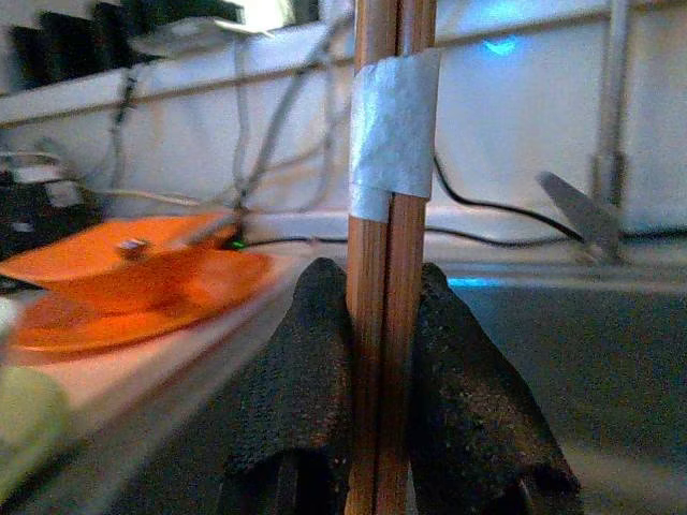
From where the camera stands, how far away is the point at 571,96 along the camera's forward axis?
0.376 m

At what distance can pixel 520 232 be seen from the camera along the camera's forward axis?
41.8 centimetres

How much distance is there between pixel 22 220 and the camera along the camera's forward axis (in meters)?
0.581

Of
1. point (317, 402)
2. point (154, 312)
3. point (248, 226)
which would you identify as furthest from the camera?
point (248, 226)

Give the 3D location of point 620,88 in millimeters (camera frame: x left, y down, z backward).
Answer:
(-214, -123, -326)

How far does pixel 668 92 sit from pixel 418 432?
0.421 meters

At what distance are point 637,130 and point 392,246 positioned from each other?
40.3 centimetres

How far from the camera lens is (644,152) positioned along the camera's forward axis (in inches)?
14.84

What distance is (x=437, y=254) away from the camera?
430 millimetres

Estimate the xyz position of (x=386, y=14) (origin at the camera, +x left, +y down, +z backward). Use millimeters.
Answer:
(-7, -40, -73)

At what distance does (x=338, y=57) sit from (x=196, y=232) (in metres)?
0.226

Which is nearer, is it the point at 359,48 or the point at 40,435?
the point at 359,48

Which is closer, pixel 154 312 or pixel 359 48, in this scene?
pixel 359 48

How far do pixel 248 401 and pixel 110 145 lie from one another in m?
0.678

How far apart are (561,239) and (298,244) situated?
0.280 m

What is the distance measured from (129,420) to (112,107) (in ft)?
1.657

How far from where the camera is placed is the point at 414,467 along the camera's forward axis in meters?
0.068

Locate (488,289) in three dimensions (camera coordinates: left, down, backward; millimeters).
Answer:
(-126, 35, -370)

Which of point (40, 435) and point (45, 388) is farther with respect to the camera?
point (45, 388)

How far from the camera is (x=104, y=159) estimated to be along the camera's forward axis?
0.641m

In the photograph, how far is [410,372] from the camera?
7.4 cm

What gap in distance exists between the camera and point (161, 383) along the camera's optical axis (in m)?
0.276

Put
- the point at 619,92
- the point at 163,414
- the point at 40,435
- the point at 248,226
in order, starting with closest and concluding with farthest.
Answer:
the point at 40,435 < the point at 163,414 < the point at 619,92 < the point at 248,226
